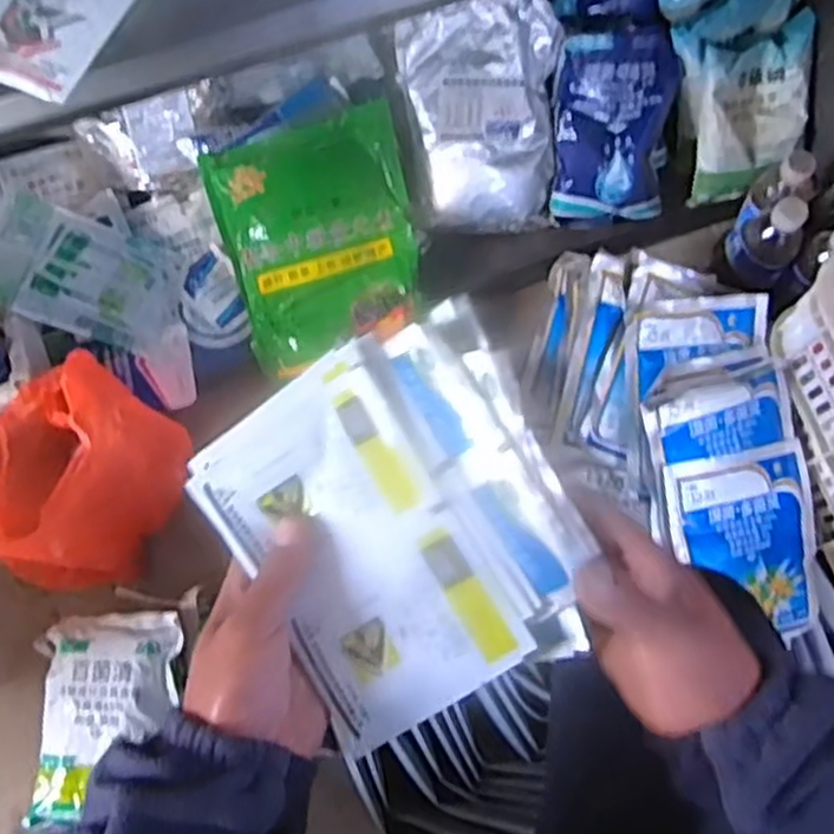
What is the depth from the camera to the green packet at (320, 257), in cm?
96.0
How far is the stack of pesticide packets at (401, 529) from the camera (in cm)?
45.3
